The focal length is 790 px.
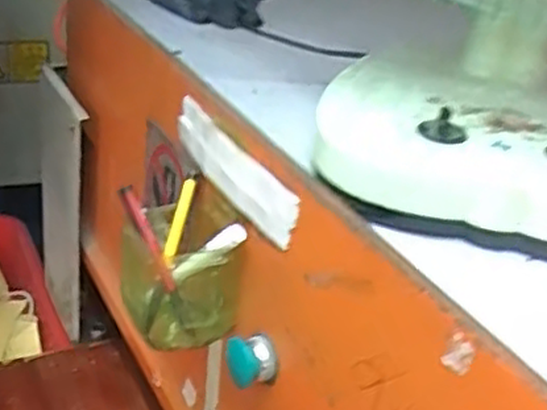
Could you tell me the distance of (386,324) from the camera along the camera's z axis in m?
0.44

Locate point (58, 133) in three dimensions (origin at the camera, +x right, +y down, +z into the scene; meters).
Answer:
(-0.252, -0.084, 0.911)

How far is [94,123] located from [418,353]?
1.805 ft

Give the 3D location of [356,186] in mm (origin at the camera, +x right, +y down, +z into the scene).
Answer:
(48, -10, 485)

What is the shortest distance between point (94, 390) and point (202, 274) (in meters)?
0.40

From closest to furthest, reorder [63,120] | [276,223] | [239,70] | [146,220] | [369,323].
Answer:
[369,323]
[276,223]
[146,220]
[239,70]
[63,120]

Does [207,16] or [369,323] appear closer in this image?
[369,323]

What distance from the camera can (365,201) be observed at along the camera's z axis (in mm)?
481

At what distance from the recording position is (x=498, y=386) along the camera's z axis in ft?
1.21

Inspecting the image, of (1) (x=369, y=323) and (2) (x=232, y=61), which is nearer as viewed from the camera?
(1) (x=369, y=323)

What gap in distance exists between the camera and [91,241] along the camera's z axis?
962mm

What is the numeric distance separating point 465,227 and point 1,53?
1123mm

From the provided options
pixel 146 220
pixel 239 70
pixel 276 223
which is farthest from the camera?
pixel 239 70

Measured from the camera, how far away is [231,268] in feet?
1.92

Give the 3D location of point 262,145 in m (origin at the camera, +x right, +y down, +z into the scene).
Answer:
(-0.008, -0.039, 0.536)

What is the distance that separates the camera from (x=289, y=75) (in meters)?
0.67

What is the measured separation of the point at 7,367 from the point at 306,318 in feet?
1.86

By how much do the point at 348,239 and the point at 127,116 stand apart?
429 millimetres

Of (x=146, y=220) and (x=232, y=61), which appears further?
(x=232, y=61)

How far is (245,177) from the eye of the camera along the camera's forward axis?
55.6 centimetres

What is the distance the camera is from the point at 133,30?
2.493ft

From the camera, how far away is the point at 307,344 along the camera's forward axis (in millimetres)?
525

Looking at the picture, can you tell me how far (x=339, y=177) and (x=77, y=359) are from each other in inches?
23.34
